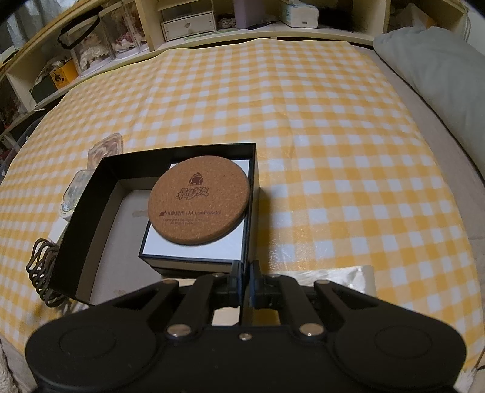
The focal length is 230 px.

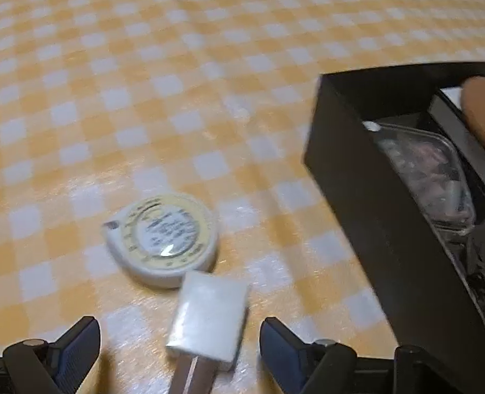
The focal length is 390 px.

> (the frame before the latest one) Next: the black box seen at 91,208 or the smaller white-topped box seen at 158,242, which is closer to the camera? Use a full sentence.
Between the black box seen at 91,208 and the smaller white-topped box seen at 158,242, the one closer to the camera is the smaller white-topped box.
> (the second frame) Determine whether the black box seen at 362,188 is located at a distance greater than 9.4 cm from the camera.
yes
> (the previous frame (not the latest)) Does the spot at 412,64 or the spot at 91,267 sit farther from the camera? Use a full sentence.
For the spot at 412,64 versus the spot at 91,267, the deeper object is the spot at 412,64.
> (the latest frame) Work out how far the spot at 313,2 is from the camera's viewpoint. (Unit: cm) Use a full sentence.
The spot at 313,2 has a depth from the camera of 36.4 cm.
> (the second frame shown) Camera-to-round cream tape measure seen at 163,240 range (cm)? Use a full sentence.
The z-distance from the camera to the round cream tape measure seen at 163,240 is 18.8 cm.
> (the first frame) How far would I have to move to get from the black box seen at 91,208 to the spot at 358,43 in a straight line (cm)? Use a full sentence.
The spot at 358,43 lies at a distance from the black box seen at 91,208 of about 75.7 cm.
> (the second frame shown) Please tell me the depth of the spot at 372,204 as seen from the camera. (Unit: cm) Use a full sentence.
The z-distance from the camera to the spot at 372,204 is 18.6 cm.
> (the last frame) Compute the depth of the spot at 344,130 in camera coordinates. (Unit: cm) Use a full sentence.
Relative to the camera, the spot at 344,130 sits at a depth of 19.4 cm.
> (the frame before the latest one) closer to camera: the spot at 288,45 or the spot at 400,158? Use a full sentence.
In the depth comparison of the spot at 288,45 and the spot at 400,158, the closer one is the spot at 400,158.
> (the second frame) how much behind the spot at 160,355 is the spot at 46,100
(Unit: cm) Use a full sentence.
The extra depth of the spot at 46,100 over the spot at 160,355 is 8.4 cm.
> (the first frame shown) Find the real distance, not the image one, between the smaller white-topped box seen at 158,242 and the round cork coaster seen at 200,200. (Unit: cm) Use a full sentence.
Measured point to point, the smaller white-topped box seen at 158,242 and the round cork coaster seen at 200,200 are 5.3 cm apart.
